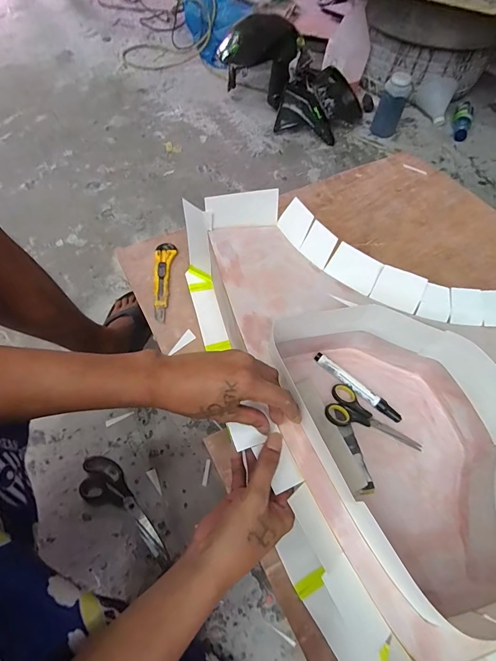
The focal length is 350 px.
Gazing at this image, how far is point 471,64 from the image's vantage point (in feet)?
4.42

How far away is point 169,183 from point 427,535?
3.647 feet

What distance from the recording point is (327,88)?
3.955 feet

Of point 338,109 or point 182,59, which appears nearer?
point 338,109

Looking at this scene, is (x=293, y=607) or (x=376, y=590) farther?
(x=293, y=607)

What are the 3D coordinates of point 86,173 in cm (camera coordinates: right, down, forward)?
(-52.4, -50.9, 112.5)

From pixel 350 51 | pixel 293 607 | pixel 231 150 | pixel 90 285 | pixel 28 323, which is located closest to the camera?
pixel 293 607

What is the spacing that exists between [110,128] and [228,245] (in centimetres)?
104.8

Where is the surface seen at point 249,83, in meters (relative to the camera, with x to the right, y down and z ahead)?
(0.007, -1.020, 1.433)

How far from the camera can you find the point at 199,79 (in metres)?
1.40

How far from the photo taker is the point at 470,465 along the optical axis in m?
0.46

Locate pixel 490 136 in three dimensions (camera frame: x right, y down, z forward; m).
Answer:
(0.981, -0.787, 1.406)

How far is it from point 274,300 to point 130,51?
1.65 m

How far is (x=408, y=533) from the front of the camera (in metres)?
0.42

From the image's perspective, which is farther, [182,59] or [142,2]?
[142,2]

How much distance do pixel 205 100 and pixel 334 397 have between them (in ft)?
4.41

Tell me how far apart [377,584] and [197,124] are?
1425mm

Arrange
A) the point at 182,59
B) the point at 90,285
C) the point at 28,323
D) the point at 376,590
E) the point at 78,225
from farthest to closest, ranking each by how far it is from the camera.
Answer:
the point at 182,59 → the point at 78,225 → the point at 90,285 → the point at 28,323 → the point at 376,590

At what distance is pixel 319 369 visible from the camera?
1.687 feet

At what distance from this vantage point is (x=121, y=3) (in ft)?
5.66

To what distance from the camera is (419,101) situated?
4.605ft

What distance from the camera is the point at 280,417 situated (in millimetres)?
387

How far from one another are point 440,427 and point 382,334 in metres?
0.17
